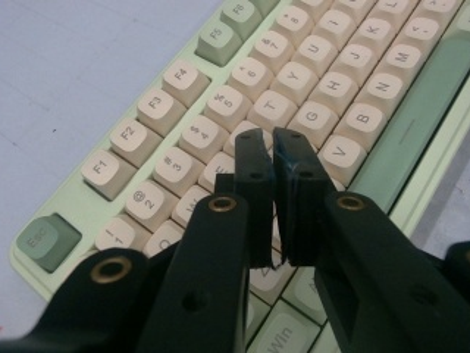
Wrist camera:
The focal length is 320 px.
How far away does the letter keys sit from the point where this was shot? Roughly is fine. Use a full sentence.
The letter keys have a depth from the camera of 15 centimetres.

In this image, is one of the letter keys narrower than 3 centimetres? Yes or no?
yes

